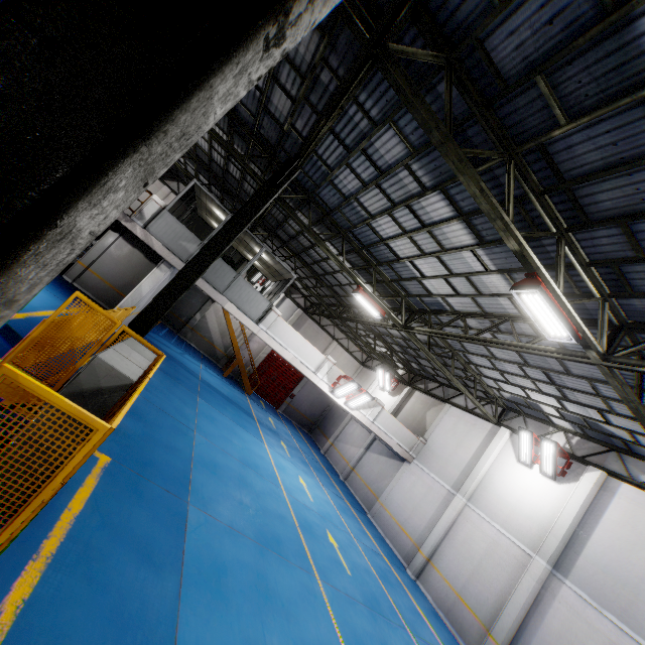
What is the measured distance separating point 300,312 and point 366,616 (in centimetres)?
2168

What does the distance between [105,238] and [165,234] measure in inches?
197

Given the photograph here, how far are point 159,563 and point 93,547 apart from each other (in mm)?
1102

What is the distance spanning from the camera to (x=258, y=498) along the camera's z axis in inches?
392

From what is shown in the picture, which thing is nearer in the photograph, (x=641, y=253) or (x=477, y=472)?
(x=641, y=253)

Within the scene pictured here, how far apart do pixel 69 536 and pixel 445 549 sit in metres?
14.9

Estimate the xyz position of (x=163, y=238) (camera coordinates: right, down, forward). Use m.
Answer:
(-6.67, -3.54, 13.55)

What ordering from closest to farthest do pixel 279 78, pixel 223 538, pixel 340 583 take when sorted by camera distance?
pixel 223 538, pixel 279 78, pixel 340 583

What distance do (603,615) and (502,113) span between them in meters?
14.1

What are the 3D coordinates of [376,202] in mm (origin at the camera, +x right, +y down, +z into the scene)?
(1648, -3682, 9859)

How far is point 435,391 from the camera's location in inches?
834

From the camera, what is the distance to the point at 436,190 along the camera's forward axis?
304 inches

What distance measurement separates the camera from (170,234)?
13.6m

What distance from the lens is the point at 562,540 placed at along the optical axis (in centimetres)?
1133

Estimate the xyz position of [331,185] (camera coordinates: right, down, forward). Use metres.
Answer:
(0.29, -4.60, 10.86)

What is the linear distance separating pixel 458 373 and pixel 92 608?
17.1 metres

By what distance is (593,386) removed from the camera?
993 cm

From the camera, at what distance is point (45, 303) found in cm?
1120

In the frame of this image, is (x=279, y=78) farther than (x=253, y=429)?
No

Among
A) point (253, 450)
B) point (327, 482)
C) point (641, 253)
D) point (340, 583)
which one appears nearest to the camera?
point (641, 253)

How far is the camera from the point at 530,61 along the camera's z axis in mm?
4602

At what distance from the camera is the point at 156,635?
13.7 ft
